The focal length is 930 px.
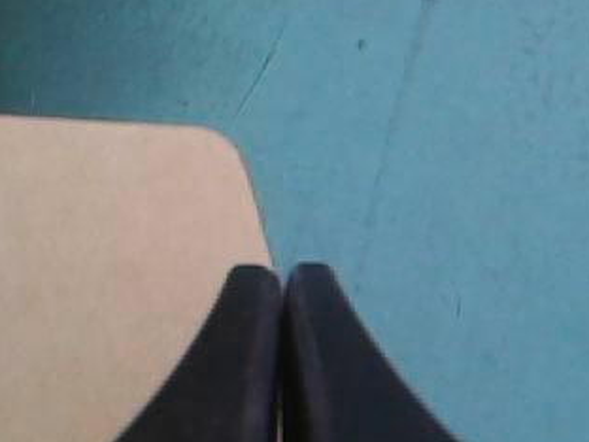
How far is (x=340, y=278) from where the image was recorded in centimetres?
33.7

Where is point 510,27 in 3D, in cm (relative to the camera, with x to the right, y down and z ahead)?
(8.7, -7.7, 36.9)

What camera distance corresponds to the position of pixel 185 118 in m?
0.349

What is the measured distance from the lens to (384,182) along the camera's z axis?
34.8cm

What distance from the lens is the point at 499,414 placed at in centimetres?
33.0

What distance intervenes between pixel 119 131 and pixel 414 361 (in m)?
0.133

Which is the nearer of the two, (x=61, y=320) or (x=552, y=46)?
(x=61, y=320)

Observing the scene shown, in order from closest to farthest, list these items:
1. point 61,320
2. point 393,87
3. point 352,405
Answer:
point 352,405 < point 61,320 < point 393,87

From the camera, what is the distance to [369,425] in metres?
0.085

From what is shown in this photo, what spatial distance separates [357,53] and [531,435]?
0.149 m

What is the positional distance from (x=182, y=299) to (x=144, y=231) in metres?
0.028

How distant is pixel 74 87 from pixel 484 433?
190 mm

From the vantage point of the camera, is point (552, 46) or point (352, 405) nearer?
point (352, 405)

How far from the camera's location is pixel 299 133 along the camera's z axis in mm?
351

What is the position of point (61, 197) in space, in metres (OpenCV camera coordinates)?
(-0.084, -0.008, 0.335)

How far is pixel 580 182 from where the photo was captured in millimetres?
354

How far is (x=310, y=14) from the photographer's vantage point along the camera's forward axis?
364 millimetres

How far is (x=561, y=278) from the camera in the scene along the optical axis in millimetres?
344

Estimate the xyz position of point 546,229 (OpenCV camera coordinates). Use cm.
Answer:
(9.2, 0.3, 34.8)

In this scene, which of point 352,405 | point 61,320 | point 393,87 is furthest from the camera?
point 393,87

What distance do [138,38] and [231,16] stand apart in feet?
0.123

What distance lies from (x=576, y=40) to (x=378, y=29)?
0.260 feet
